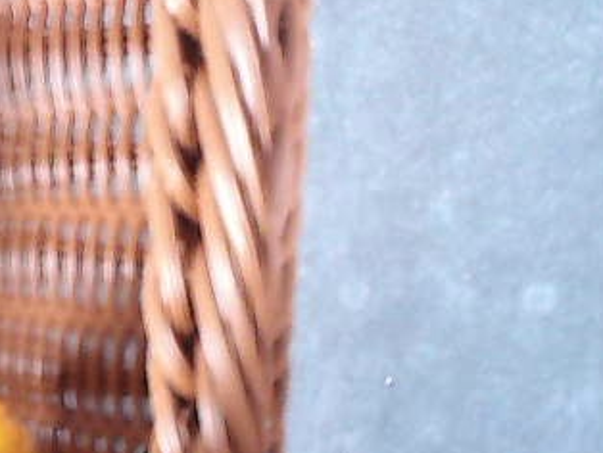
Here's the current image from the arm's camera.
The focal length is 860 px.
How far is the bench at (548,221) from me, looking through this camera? Roughly 302 mm from the viewpoint.
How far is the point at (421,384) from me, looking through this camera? Roughly 297 mm from the viewpoint.
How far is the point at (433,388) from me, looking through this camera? Roughly 295 mm from the viewpoint.
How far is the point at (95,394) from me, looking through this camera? Roughly 173 mm from the viewpoint.
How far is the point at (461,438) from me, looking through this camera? Roughly 286 mm from the viewpoint.
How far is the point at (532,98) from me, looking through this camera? Roughly 319 mm from the viewpoint.
